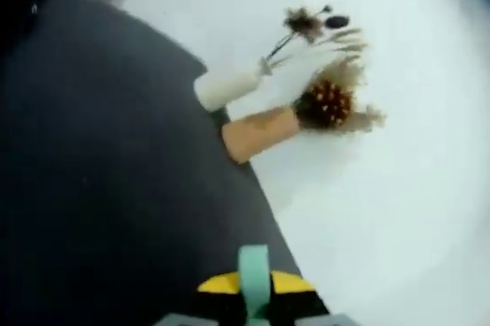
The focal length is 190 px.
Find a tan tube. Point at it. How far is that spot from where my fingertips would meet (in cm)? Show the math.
Where the fingertips would meet: at (253, 256), depth ≈ 12.4 cm
Tan tube: at (263, 134), depth ≈ 32.9 cm
Forward = object depth - fingertip depth = 32.9 - 12.4 = 20.5 cm
Right of the fingertips ≈ 1.3 cm
Down from the fingertips ≈ -14.2 cm
Straight-line distance = sqrt(forward^2 + right^2 + down^2) = sqrt(20.5^2 + 1.3^2 + (-14.2)^2) = 25.0 cm
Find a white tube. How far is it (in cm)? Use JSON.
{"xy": [228, 85], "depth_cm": 28.3}
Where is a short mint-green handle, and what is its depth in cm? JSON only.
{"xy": [254, 279], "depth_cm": 8.4}
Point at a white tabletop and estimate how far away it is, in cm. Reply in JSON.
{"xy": [407, 191], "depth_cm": 48.3}
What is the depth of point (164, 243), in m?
0.116
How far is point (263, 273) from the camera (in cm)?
8.6
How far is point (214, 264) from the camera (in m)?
0.165
